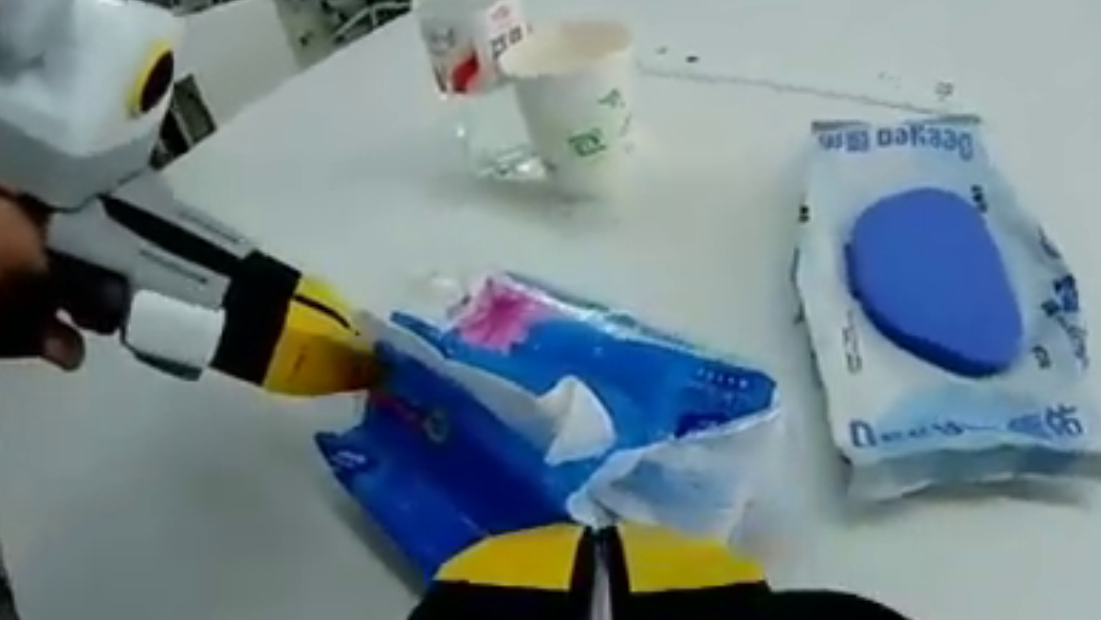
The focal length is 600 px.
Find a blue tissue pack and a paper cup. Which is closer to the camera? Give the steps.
Blue tissue pack: at (940, 294), depth ≈ 22.4 cm
Paper cup: at (573, 66), depth ≈ 30.4 cm
Depths: 22.4 < 30.4
Closer to the camera: blue tissue pack
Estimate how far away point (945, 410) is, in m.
0.187
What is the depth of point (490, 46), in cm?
31.5
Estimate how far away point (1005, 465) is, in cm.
16.0
